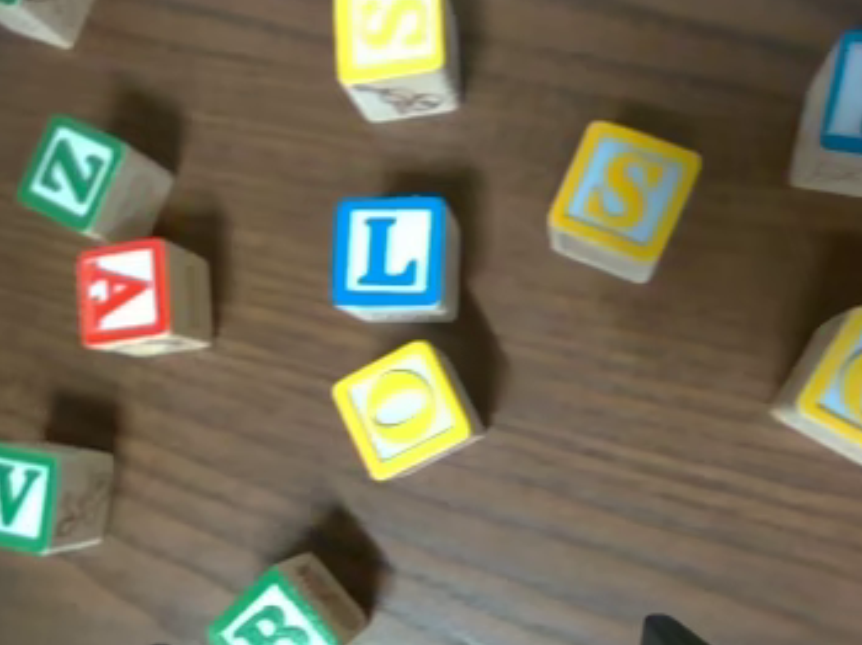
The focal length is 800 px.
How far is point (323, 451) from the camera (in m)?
0.253
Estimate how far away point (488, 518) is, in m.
0.239
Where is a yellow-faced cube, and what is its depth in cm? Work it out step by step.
Pixel: (410, 417)
Edges: (353, 436), (457, 385)
Apparent span = sqrt((457 - 353)^2 + (436 - 385)^2) = 116 px
Physical span: about 3.1 cm
Depth = focal length * physical span / apparent span = 800 * 3.1 / 116 = 21.4 cm
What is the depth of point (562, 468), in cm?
23.4
